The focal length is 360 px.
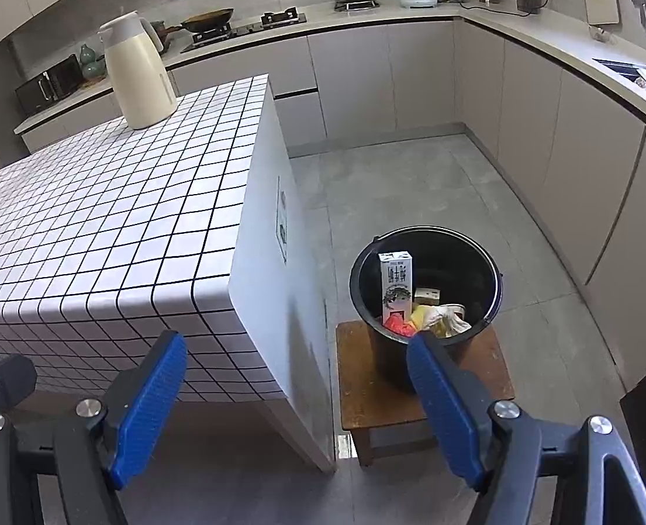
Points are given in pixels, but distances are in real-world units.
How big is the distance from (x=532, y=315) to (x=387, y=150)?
1.28 meters

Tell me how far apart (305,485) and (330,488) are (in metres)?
0.07

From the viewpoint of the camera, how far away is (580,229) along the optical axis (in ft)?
3.47

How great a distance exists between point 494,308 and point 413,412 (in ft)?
0.90

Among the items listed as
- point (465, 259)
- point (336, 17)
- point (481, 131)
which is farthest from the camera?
point (481, 131)

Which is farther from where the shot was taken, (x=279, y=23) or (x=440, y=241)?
(x=279, y=23)

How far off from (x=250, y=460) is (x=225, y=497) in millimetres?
148

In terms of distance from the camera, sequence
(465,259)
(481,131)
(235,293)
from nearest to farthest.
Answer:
(235,293), (465,259), (481,131)

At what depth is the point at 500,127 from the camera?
59.45 inches

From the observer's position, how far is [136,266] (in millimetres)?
352

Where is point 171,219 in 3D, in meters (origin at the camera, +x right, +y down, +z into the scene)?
(-0.182, -0.051, 0.402)

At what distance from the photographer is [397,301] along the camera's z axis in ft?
1.95

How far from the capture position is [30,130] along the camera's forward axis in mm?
1701

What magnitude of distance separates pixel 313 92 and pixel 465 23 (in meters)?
0.93

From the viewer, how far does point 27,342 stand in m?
0.37

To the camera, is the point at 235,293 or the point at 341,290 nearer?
the point at 235,293

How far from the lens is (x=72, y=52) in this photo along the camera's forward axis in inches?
70.60

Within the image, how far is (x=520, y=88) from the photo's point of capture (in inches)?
47.37

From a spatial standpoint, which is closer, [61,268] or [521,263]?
[61,268]

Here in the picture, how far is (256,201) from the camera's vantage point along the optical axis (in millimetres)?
480

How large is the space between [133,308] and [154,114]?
522 millimetres

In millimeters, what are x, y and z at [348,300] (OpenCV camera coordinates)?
(95, 145, 1347)

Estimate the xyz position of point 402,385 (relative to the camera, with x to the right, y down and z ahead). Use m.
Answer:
(0.154, 0.235, 0.646)
